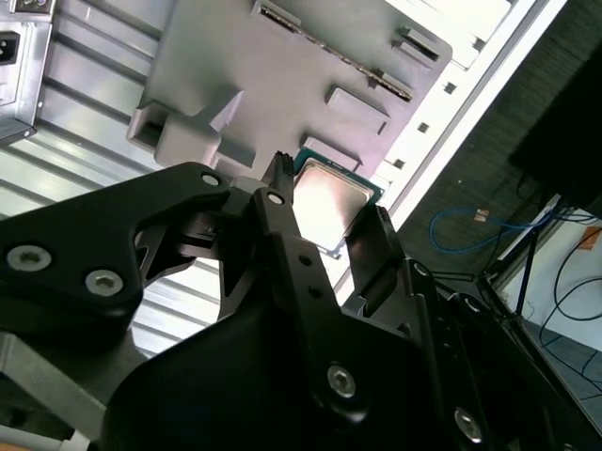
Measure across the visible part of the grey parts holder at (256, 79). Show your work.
True span ≈ 24.7 cm
Edges: (146, 88), (431, 88)
Span in pixels = 431 - 146 = 285 px
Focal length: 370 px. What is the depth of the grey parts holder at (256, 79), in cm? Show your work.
Depth = focal length * true span / span in pixels = 370 * 24.7 / 285 = 32.1 cm
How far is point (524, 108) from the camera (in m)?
1.160
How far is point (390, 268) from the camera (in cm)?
12.6
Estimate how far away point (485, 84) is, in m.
0.326
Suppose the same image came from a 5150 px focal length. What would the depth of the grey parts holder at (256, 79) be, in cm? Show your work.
Depth = focal length * true span / span in pixels = 5150 * 24.7 / 285 = 446.3 cm
